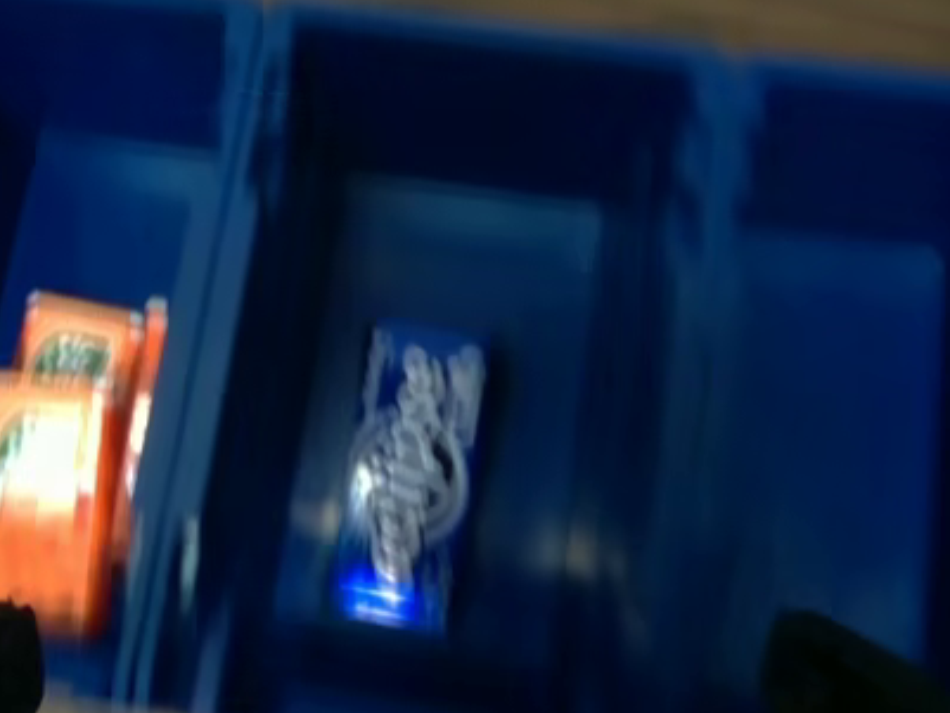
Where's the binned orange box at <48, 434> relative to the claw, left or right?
left
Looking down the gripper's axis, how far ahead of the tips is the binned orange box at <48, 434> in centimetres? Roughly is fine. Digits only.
10
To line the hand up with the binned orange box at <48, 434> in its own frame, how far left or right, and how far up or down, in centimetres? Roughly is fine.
left: 10 and down: 4
